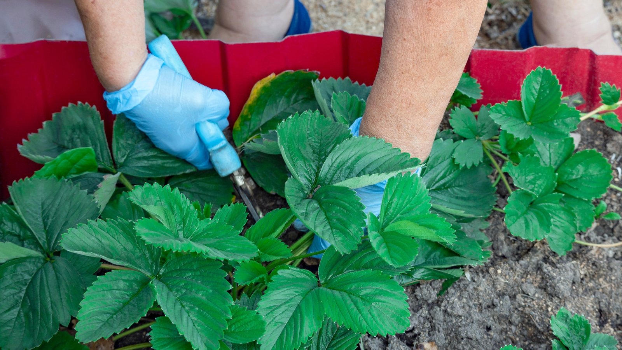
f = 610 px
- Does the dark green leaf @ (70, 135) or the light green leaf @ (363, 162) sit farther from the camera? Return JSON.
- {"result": "dark green leaf"}
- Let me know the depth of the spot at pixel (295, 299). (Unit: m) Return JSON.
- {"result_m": 0.563}
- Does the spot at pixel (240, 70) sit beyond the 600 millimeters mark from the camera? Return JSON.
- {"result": true}
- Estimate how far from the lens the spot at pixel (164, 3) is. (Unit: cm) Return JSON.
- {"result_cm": 100.3}
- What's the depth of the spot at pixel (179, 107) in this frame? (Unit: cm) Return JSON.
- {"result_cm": 73.9}
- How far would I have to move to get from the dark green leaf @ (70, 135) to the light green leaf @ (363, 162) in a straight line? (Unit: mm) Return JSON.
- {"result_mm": 385}
